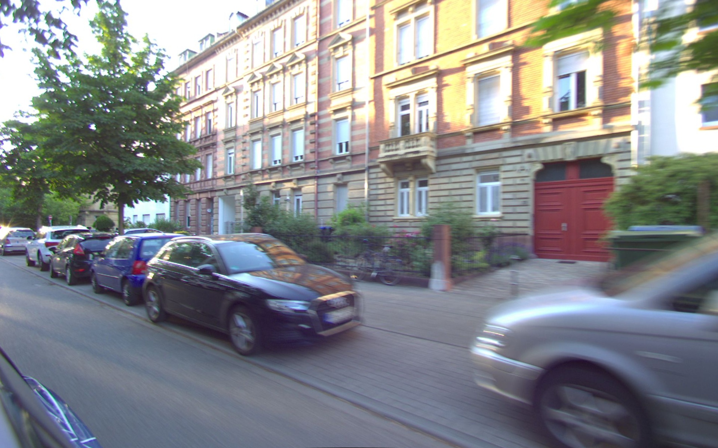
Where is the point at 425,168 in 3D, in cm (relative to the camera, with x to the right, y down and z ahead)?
(318, -232, 1649)

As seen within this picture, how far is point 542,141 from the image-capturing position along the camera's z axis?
44.5ft

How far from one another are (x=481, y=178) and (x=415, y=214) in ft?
11.0

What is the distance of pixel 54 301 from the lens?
8458 mm

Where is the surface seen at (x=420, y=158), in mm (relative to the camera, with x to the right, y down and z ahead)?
(2971, -2766, 16538)

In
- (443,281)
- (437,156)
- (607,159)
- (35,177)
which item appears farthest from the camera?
(35,177)

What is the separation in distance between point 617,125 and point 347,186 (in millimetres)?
12268

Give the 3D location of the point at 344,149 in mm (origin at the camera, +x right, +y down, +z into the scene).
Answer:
(-466, -3977, 20708)

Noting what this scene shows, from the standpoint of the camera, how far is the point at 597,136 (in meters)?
12.5

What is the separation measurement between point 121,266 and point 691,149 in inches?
608

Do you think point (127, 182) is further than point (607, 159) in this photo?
Yes

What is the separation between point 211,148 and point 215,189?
128 inches

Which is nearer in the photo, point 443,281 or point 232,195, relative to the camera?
point 443,281

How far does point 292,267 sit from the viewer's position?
18.4 feet

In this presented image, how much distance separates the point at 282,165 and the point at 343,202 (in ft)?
17.8

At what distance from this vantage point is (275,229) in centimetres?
1360

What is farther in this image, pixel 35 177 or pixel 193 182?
pixel 193 182

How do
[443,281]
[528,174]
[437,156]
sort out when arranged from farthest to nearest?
[437,156] > [528,174] > [443,281]

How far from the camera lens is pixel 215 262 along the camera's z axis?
5.10m

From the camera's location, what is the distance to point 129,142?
13978 mm

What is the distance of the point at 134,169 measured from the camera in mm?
13173

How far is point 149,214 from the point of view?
38.1m

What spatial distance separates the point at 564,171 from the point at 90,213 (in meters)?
60.3
